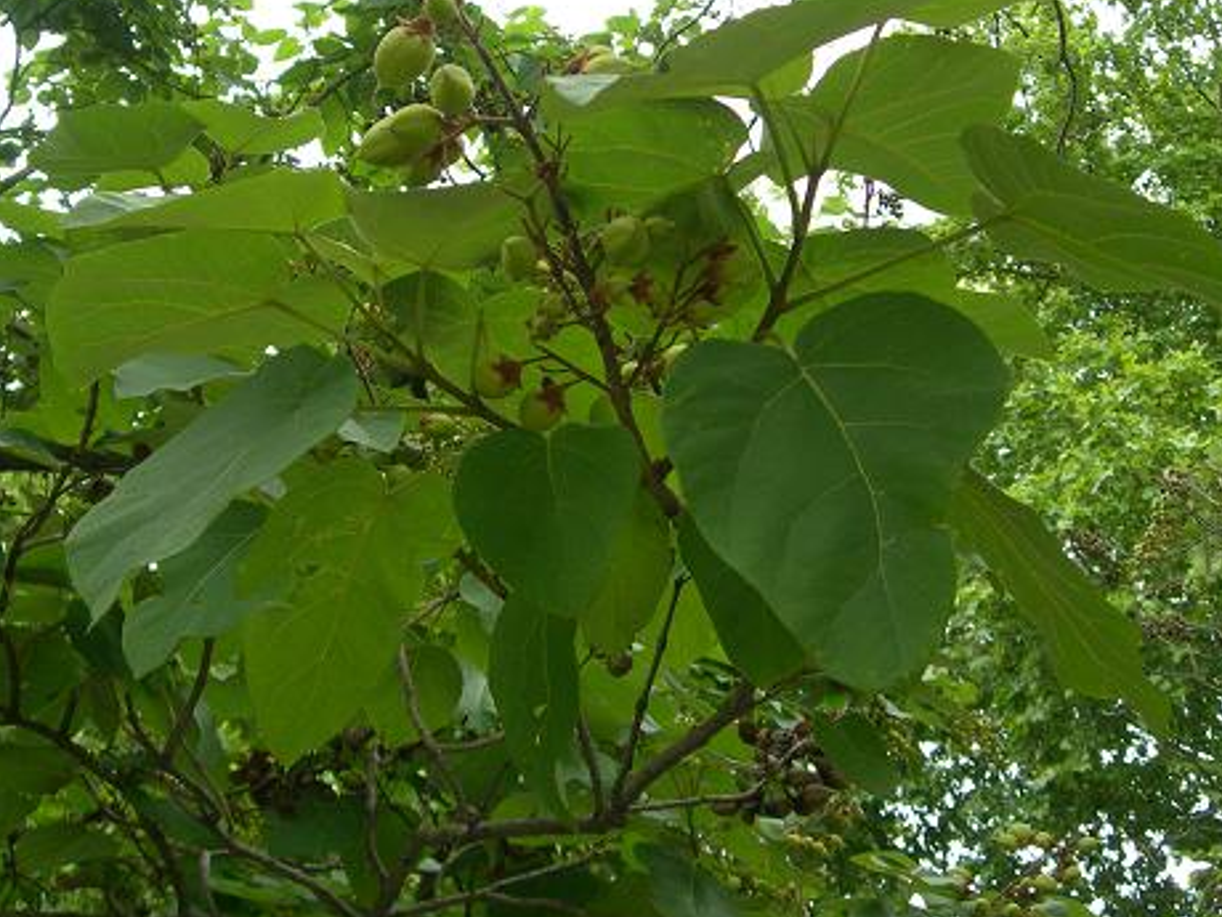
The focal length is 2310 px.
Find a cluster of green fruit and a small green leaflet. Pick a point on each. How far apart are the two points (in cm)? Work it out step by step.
Cluster of green fruit: pixel (415, 59), depth ≈ 118.7 cm
Small green leaflet: pixel (840, 471), depth ≈ 96.8 cm
Gap in the image plane ≈ 27.8 cm
Depth gap = 118.7 − 96.8 = 21.9 cm
Straight-line distance = √(gap in the image plane² + depth gap²) = √(27.8² + 21.9²) = 35.4 cm
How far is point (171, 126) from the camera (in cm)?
131.6
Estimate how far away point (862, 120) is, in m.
1.122
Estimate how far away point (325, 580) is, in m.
1.216
